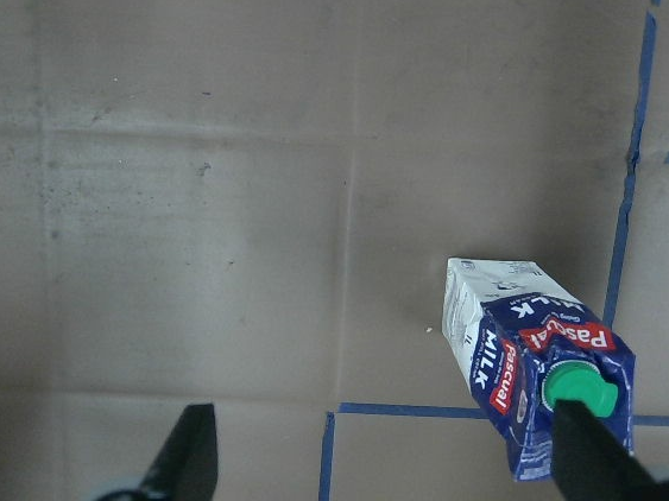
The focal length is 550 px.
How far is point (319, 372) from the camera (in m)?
0.481
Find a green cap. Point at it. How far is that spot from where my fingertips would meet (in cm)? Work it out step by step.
Where the fingertips would meet: at (380, 416), depth ≈ 16.0 cm
Green cap: at (570, 379), depth ≈ 28.3 cm
Ahead = object depth - fingertip depth = 28.3 - 16.0 = 12.3 cm
Right of the fingertips ≈ 10.7 cm
Down from the fingertips ≈ 2.5 cm
Distance = √(ahead² + right² + down²) = √(12.3² + 10.7² + 2.5²) = 16.5 cm
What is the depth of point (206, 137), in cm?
44.2
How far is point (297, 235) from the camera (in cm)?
45.8
